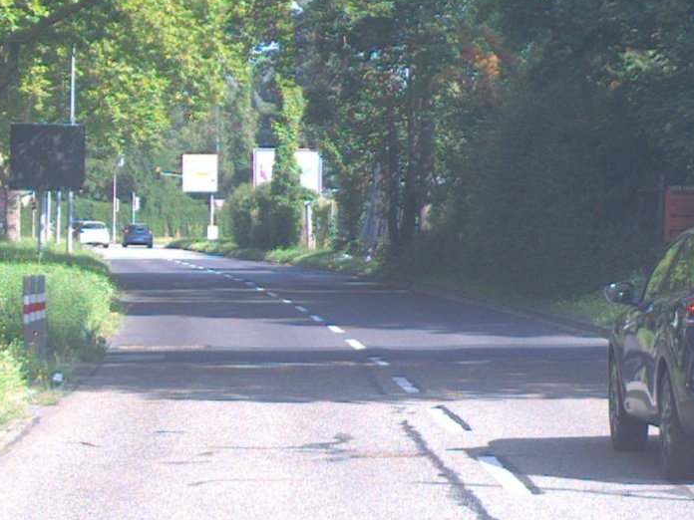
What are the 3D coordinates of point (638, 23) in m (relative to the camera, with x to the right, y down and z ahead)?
(4.51, -3.63, 52.78)

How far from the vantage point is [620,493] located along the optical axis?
19.6 metres

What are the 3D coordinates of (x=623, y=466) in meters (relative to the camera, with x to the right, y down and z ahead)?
(1.77, 1.31, 21.80)

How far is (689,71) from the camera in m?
54.6

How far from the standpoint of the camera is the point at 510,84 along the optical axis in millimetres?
67006

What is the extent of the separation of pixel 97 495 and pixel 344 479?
1.74 meters

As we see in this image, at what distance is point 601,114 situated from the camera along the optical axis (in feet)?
188

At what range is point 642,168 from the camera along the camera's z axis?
5544 centimetres

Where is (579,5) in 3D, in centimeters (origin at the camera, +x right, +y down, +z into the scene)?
(362, -394, 5305)

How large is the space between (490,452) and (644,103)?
3253 cm

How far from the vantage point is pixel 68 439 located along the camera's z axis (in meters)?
24.7

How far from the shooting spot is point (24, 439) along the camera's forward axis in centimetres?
2307

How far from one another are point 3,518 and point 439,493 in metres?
2.90

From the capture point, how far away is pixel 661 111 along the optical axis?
54621 millimetres

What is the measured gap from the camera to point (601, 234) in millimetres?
56402
